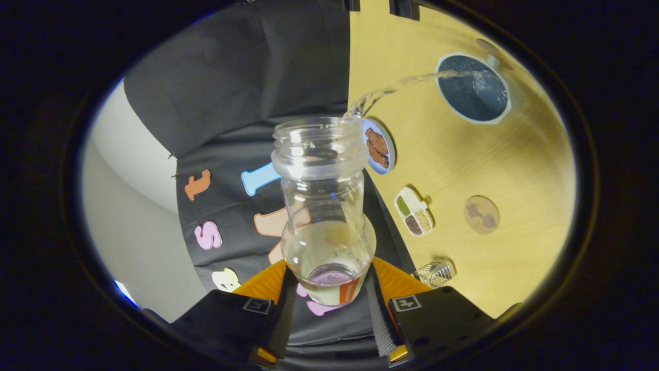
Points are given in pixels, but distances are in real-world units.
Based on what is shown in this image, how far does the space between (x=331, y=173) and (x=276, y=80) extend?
3.495 ft

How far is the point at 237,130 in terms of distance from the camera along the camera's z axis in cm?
102.4

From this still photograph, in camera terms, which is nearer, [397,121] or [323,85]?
[397,121]

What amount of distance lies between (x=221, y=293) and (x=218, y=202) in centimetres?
106.2

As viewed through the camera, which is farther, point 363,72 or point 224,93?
point 224,93

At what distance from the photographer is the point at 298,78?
0.78 metres

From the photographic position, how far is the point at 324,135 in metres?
0.07

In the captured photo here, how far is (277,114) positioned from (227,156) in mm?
496

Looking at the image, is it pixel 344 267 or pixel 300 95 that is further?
pixel 300 95

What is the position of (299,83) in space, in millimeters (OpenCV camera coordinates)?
(-214, -769, 819)

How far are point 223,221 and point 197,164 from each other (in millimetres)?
660

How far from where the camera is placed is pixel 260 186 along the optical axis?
0.89 metres

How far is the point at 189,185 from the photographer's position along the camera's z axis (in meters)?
0.97

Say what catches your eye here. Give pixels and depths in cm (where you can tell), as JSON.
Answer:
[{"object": "wooden table", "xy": [463, 170], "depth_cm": 22.7}, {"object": "round brownish coaster", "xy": [481, 214]}, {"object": "small blue-rimmed plate", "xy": [388, 159], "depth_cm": 47.5}, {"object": "clear bottle", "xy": [324, 206]}, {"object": "cup", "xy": [473, 88]}, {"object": "faceted clear glass", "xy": [434, 272]}]

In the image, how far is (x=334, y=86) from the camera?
0.92 m

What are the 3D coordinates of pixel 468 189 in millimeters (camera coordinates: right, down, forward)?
(237, -5, 231)

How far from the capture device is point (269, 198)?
86.1 cm

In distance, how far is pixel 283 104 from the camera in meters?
0.96
